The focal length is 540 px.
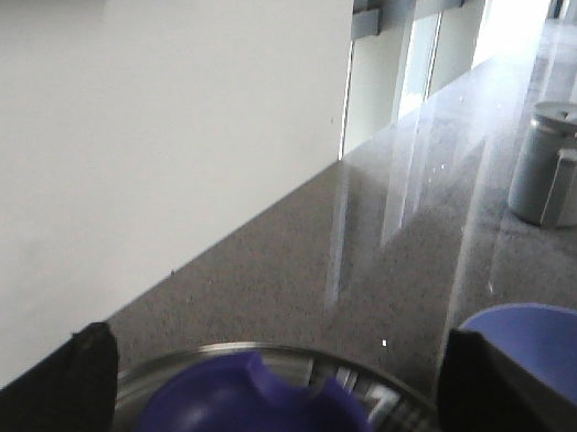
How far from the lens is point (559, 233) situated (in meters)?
0.617

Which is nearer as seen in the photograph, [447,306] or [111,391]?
[111,391]

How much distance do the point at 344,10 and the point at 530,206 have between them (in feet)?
1.021

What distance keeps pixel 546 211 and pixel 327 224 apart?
244 millimetres

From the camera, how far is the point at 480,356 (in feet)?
0.323

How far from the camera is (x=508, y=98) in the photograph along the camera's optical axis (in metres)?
1.052

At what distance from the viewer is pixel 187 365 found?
0.760 feet

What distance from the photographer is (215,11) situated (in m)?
0.448

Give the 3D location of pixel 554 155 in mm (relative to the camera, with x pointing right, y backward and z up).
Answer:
(283, -585, 64)

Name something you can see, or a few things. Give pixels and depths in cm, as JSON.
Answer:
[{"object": "blue lid knob", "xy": [248, 430], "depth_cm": 19.1}, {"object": "grey lidded canister", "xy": [559, 165], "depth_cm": 57.9}]

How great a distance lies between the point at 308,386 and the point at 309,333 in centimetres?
23.5

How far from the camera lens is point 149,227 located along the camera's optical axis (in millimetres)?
463

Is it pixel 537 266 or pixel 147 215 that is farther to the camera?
pixel 537 266

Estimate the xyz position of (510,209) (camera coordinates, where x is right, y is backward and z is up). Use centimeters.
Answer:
(26.6, -66.0, 0.7)

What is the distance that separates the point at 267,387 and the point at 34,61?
0.245m

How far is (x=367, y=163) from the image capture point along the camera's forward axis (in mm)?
760

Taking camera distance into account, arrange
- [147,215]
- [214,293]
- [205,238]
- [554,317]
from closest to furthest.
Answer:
1. [554,317]
2. [147,215]
3. [214,293]
4. [205,238]

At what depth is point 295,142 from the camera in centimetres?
63.7
